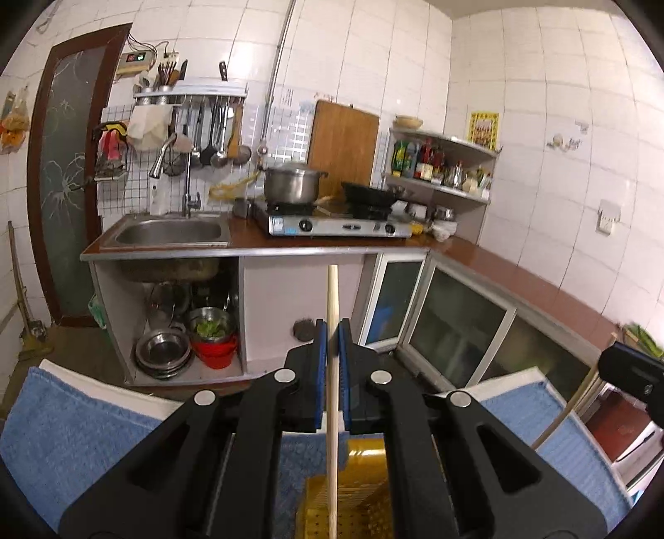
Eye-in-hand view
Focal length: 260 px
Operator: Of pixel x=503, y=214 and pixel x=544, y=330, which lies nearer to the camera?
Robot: pixel x=544, y=330
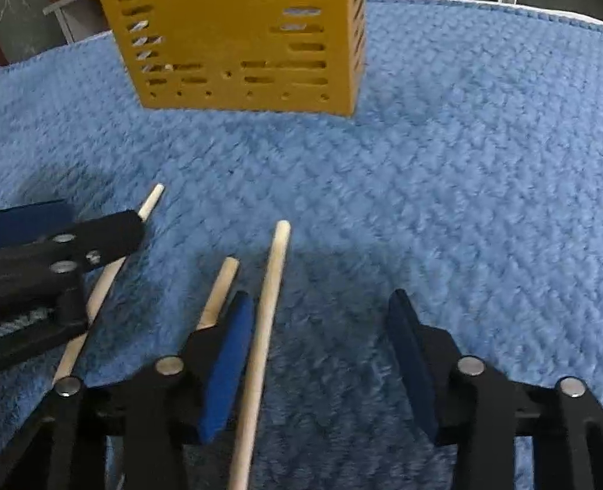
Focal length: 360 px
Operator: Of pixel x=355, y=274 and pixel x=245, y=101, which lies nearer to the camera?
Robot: pixel x=355, y=274
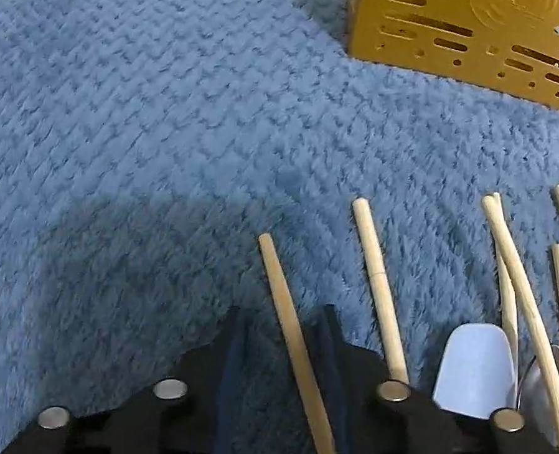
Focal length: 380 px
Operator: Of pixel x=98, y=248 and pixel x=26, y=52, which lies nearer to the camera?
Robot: pixel x=98, y=248
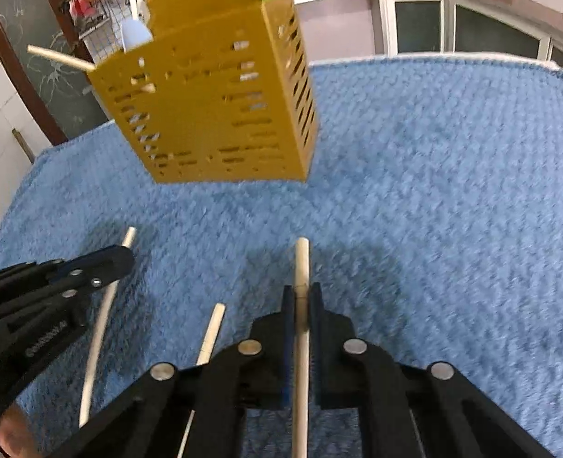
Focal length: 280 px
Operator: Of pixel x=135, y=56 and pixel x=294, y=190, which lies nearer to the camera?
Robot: pixel x=135, y=56
